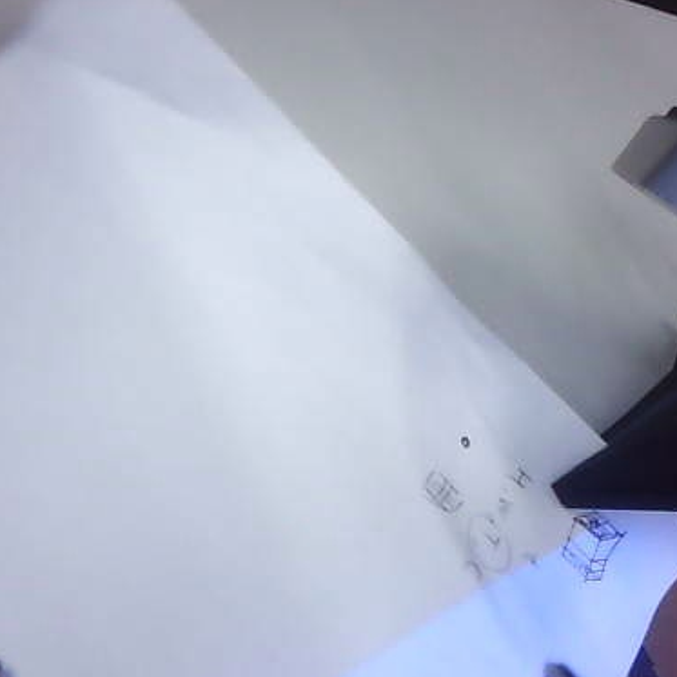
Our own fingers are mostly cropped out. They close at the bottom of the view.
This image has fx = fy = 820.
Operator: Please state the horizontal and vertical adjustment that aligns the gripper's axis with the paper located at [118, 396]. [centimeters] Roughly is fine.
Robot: left by 6, then down by 5
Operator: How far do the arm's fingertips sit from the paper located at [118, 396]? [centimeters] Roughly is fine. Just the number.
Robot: 16
